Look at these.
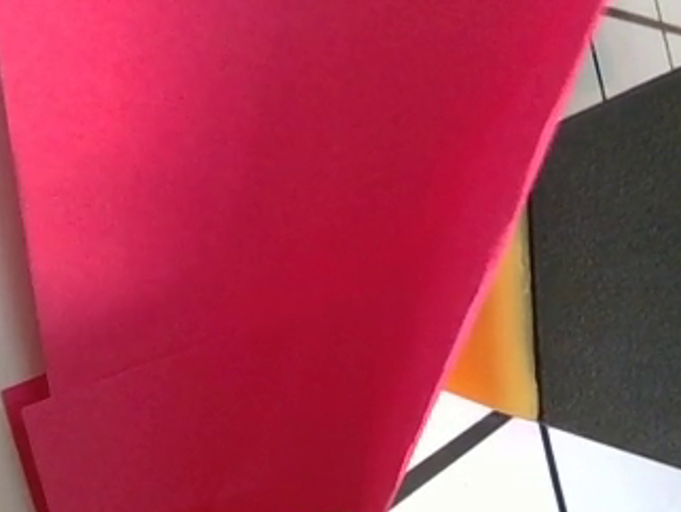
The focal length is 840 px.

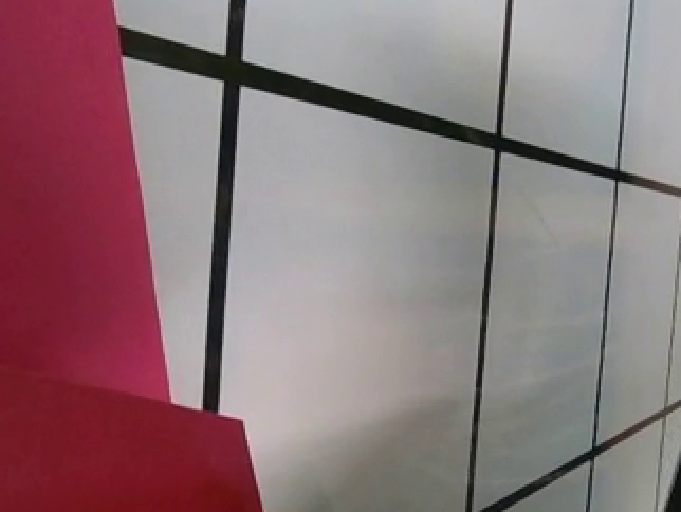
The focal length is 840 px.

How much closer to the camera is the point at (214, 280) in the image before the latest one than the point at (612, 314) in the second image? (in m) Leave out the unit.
0.197

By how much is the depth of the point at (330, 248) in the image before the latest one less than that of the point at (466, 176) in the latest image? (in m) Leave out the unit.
0.088

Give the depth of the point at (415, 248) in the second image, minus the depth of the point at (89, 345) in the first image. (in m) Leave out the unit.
0.088

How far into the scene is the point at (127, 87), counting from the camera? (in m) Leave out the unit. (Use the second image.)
0.117

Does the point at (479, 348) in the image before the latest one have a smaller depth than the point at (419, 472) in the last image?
yes

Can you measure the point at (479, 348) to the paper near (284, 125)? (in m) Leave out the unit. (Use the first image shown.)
0.039

